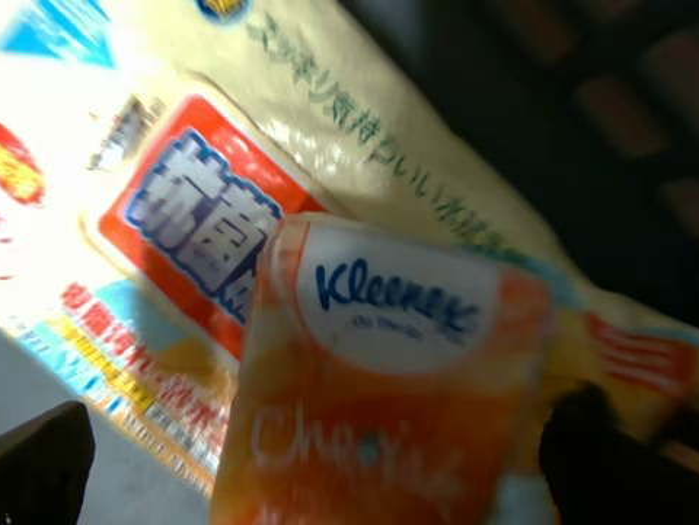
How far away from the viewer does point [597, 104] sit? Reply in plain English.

The distance from the camera to point [597, 104] is 12.7 cm.

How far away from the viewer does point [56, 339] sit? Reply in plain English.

The distance from the camera to point [56, 339] is 11.5 cm.

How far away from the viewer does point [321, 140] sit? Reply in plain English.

The distance from the camera to point [321, 140] is 10.8 cm.

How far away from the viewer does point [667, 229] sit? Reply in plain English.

The distance from the camera to point [667, 229] is 13.7 cm.

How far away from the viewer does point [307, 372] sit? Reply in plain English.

The distance from the camera to point [307, 372] is 9.0 cm.

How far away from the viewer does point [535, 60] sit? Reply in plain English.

The distance from the camera to point [535, 60] is 13.0 cm.

